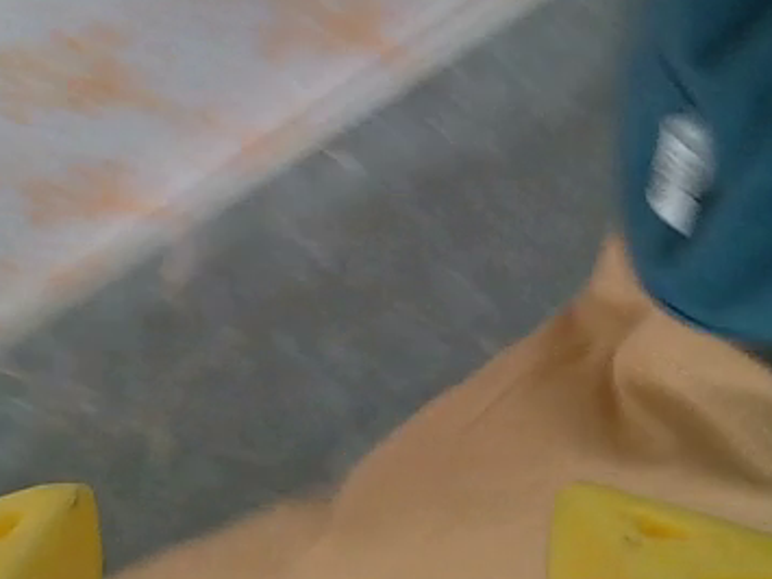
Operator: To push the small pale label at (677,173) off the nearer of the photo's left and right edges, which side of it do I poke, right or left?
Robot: left
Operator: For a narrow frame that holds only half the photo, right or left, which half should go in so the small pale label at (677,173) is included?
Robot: right
